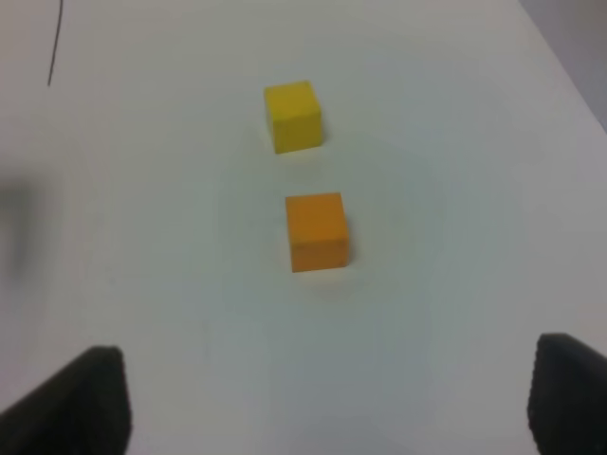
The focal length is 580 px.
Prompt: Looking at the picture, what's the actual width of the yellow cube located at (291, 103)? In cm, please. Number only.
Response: 4.2

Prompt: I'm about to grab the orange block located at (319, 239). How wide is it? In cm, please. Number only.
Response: 3.9

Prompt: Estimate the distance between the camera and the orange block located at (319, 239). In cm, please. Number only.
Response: 38.8

